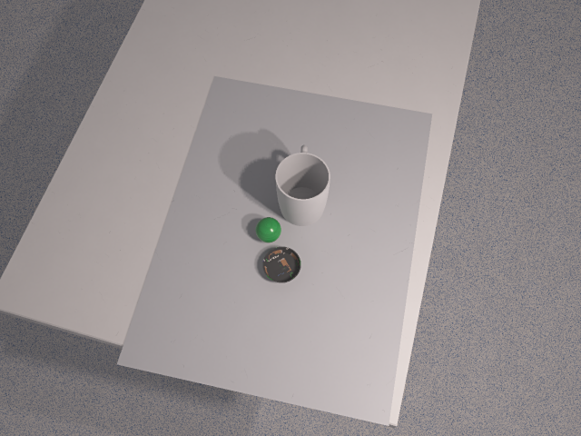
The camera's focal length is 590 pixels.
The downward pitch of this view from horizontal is 65 degrees.
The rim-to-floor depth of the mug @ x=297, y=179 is 97mm.
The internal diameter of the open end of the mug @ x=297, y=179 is 76mm.
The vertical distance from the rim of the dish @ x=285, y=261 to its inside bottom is 12mm.
